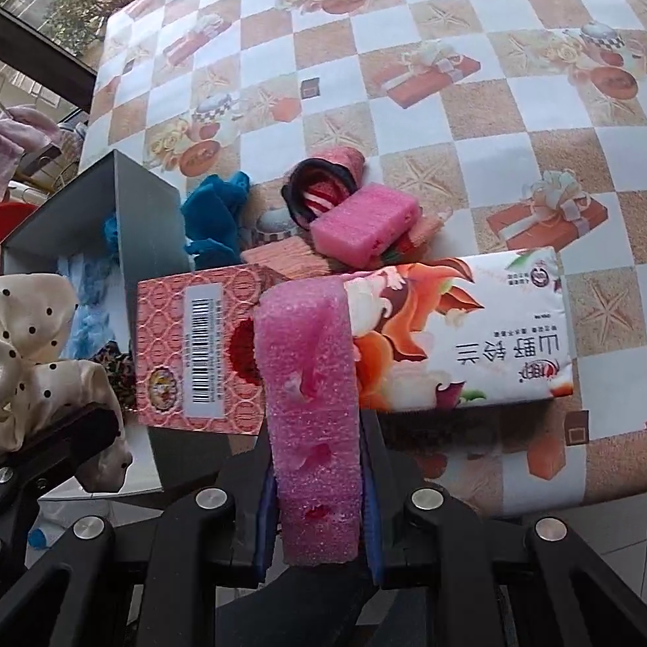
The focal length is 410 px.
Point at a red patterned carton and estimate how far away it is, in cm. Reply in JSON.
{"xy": [192, 355], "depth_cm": 18.3}
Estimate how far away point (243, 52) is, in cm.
38.7
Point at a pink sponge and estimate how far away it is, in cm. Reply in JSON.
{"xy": [314, 414], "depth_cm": 8.5}
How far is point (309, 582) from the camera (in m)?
0.419
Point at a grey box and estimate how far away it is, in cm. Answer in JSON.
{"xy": [146, 217], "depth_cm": 32.0}
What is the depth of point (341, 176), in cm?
29.1
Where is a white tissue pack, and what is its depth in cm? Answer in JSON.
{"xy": [475, 335], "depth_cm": 22.3}
